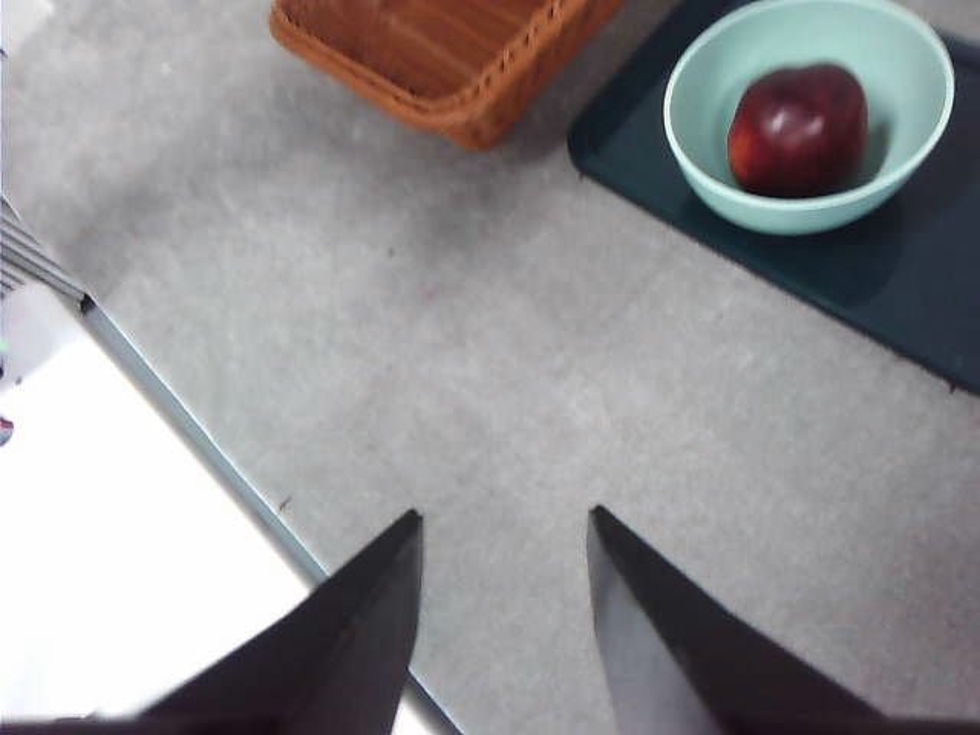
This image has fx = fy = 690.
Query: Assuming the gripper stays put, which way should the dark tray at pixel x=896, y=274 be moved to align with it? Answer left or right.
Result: left
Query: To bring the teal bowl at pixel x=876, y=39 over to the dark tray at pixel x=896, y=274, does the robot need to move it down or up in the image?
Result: down
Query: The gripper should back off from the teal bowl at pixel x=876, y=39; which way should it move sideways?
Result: left
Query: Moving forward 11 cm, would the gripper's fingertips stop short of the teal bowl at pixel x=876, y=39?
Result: yes
